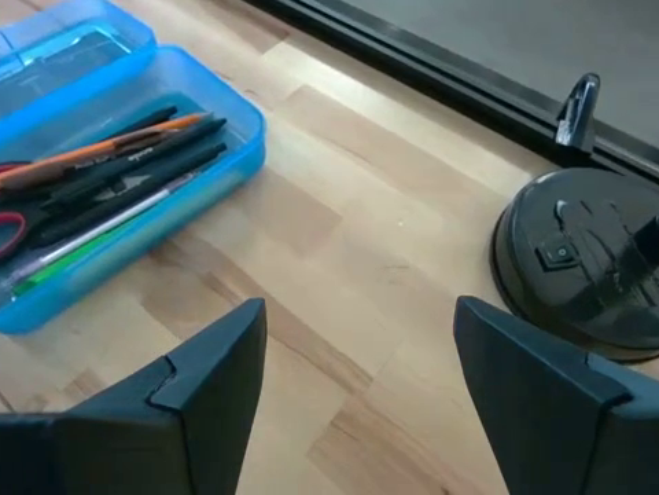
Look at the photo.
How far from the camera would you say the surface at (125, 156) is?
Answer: 31.8 cm
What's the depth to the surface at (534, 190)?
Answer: 28.8 cm
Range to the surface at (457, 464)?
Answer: 23.4 cm
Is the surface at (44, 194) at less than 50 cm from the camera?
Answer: Yes
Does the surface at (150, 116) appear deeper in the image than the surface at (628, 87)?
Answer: No
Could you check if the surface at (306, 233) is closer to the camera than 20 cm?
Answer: No
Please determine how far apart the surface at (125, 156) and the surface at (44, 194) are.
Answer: 5.8 cm
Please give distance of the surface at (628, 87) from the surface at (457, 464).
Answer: 204.7 cm
